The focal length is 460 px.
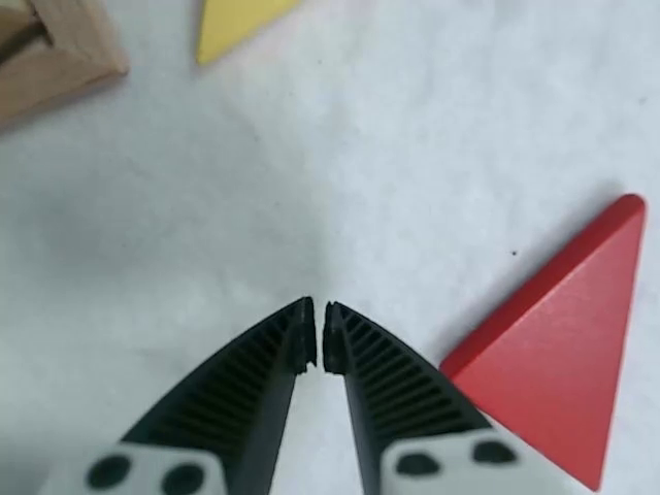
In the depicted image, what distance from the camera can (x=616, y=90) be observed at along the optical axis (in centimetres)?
11.1

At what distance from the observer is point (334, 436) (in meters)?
0.147

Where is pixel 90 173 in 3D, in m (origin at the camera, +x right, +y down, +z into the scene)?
(-0.064, -0.019, 0.119)

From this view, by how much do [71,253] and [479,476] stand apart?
0.114 metres

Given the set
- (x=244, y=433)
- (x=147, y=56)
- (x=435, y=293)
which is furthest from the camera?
(x=435, y=293)

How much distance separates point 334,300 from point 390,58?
6.5 cm

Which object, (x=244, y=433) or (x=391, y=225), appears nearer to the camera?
(x=244, y=433)

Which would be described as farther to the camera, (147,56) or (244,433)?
(147,56)

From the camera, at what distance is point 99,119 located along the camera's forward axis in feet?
0.375

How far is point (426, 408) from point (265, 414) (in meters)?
0.031

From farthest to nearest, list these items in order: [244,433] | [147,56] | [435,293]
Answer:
[435,293] > [147,56] > [244,433]

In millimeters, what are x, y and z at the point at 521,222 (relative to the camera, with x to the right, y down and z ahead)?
(47, -7, 122)

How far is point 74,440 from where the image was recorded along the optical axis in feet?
0.492

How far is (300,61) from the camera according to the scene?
0.361 feet

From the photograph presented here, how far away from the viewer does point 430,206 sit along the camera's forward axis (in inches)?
4.79

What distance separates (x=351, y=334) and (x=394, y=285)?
2.6 cm

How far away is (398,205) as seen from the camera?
0.122m

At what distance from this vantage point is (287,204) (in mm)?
122

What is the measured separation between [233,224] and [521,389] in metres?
0.093

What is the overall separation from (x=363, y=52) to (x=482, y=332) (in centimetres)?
8.1

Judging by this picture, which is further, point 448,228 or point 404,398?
point 448,228

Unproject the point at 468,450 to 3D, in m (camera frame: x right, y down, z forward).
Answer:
(0.021, 0.033, 0.075)

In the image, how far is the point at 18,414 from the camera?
0.483 feet
